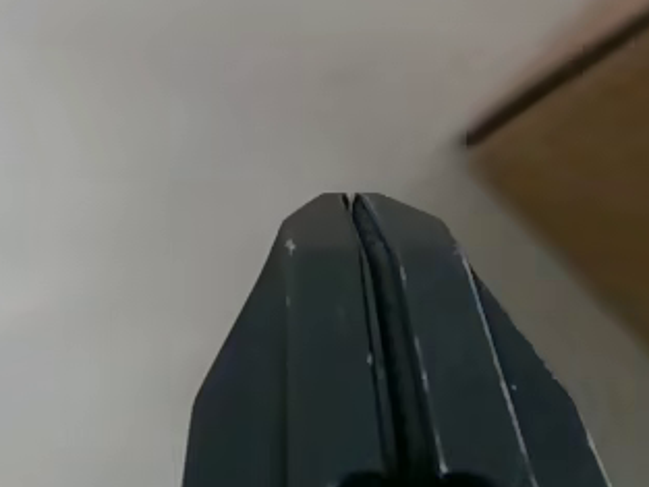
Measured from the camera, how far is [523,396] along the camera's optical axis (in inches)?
2.50

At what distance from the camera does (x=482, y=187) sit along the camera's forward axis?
121mm

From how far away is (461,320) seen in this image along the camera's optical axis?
68 millimetres

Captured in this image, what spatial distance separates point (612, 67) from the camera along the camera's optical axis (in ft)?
0.275

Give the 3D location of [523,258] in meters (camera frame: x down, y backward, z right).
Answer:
(0.002, -0.120, 0.029)

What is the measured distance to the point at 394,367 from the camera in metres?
0.066

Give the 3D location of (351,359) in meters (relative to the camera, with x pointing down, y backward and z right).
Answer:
(0.009, -0.065, 0.002)

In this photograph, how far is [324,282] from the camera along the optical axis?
71 millimetres

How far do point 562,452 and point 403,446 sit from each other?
1.1 centimetres

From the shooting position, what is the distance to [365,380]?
0.210 ft

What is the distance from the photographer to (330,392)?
63 millimetres

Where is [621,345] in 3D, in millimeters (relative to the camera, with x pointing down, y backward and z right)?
(14, -118, 42)

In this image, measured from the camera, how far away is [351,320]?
0.224 ft
